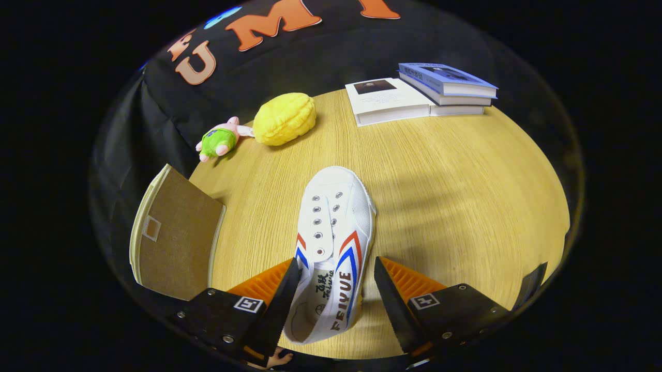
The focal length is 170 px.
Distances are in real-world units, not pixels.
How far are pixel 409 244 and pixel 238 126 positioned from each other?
2.013 feet

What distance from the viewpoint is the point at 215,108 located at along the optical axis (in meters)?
0.624

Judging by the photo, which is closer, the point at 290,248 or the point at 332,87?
the point at 290,248

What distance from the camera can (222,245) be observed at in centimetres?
25.8

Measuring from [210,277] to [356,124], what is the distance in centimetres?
46.4

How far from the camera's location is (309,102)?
31.7 centimetres

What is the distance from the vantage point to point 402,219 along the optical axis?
0.622 ft

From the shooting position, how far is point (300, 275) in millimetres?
139

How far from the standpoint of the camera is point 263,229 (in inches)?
9.83

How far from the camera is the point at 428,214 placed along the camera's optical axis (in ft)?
0.592

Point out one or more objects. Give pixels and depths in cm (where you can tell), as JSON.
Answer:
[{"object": "white shoe", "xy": [334, 247], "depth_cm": 15.0}, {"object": "box", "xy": [172, 238]}, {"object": "tabletop", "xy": [439, 196], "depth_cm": 18.8}, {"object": "small toy", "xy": [220, 140], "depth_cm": 41.2}]

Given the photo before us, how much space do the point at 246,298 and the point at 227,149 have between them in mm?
506

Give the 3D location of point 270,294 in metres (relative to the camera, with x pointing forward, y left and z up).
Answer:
(0.083, 0.041, -0.074)

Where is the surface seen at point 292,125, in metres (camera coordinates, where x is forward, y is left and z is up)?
(0.312, 0.088, 0.158)

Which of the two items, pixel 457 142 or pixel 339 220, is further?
pixel 457 142

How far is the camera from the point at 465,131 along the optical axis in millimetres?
227

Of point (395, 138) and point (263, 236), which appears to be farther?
point (395, 138)

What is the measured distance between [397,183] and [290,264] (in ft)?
0.576
